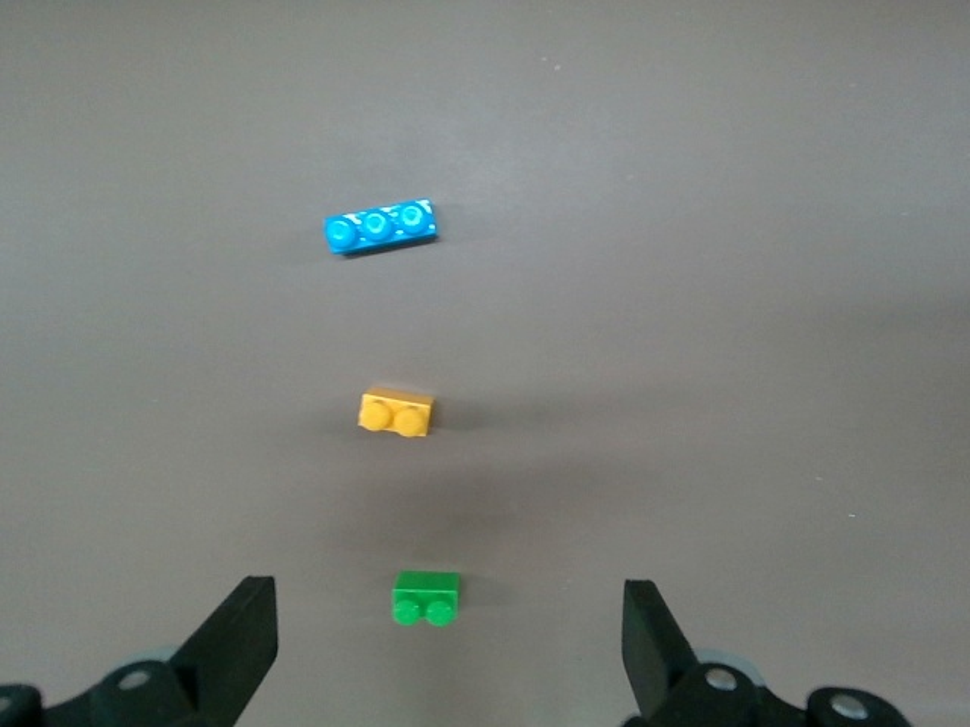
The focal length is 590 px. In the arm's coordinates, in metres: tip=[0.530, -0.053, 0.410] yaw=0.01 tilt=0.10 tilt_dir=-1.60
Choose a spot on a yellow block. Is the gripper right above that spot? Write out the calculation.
Yellow block: at (388, 409)
Where the gripper would land: (480, 353)
Gap right in the picture ≈ -0.084 m
Gap up in the picture ≈ -0.043 m
Picture right, in the arm's axes = (cos(yaw), sin(yaw)) = (cos(0.01), sin(0.01)) = (1.000, 0.010)
Picture up, in the arm's axes = (-sin(yaw), cos(yaw)) = (-0.010, 1.000)
Move = gap right * picture right + gap up * picture up = -0.084 * (1.000, 0.010) + (-0.043) * (-0.010, 1.000) = (-0.084, -0.044) m
Target = tip + move = (0.530, -0.053) + (-0.084, -0.044) = (0.446, -0.097) m
Length of the move = sqrt((-0.084)^2 + (-0.044)^2) = 0.095 m
Lined up (within 0.02 m)? 0.095 >= 0.02, so no
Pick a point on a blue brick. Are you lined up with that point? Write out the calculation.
Blue brick: at (379, 227)
Where the gripper would land: (480, 353)
Gap right in the picture ≈ -0.084 m
Gap up in the picture ≈ 0.121 m
Picture right, in the arm's axes = (cos(yaw), sin(yaw)) = (cos(0.01), sin(0.01)) = (1.000, 0.010)
Picture up, in the arm's axes = (-sin(yaw), cos(yaw)) = (-0.010, 1.000)
Move = gap right * picture right + gap up * picture up = -0.084 * (1.000, 0.010) + 0.121 * (-0.010, 1.000) = (-0.085, 0.120) m
Target = tip + move = (0.530, -0.053) + (-0.085, 0.120) = (0.445, 0.067) m
Length of the move = sqrt((-0.085)^2 + 0.120^2) = 0.147 m
Lined up (within 0.02 m)? 0.147 >= 0.02, so no
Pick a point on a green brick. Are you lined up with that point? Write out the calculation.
Green brick: at (426, 594)
Where the gripper would land: (480, 353)
Gap right in the picture ≈ -0.058 m
Gap up in the picture ≈ -0.232 m
Picture right, in the arm's axes = (cos(yaw), sin(yaw)) = (cos(0.01), sin(0.01)) = (1.000, 0.010)
Picture up, in the arm's axes = (-sin(yaw), cos(yaw)) = (-0.010, 1.000)
Move = gap right * picture right + gap up * picture up = -0.058 * (1.000, 0.010) + (-0.232) * (-0.010, 1.000) = (-0.056, -0.233) m
Target = tip + move = (0.530, -0.053) + (-0.056, -0.233) = (0.474, -0.286) m
Length of the move = sqrt((-0.056)^2 + (-0.233)^2) = 0.240 m
Lined up (within 0.02 m)? 0.240 >= 0.02, so no
